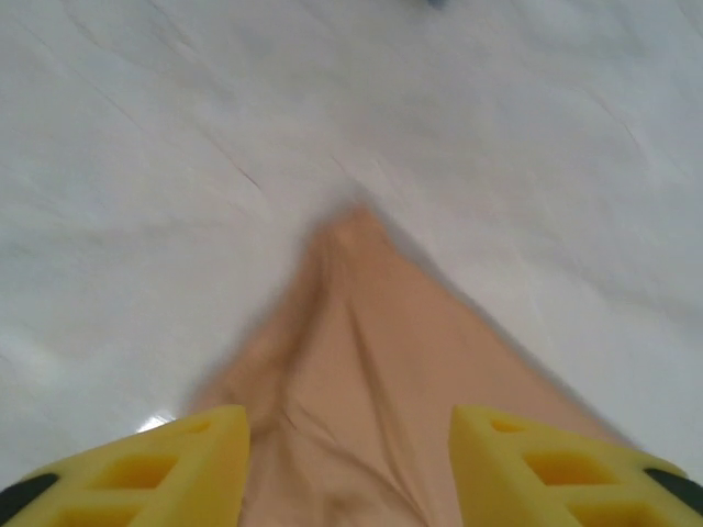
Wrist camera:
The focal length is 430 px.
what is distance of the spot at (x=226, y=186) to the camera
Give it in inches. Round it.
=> Roughly 8 inches.
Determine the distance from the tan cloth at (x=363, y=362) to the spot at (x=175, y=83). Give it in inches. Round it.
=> Roughly 6 inches.
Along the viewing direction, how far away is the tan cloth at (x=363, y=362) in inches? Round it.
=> Roughly 8 inches.
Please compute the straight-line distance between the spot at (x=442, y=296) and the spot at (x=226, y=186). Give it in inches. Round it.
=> Roughly 5 inches.
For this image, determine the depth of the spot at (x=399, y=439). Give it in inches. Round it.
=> Roughly 8 inches.
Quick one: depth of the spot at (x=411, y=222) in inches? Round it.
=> Roughly 8 inches.
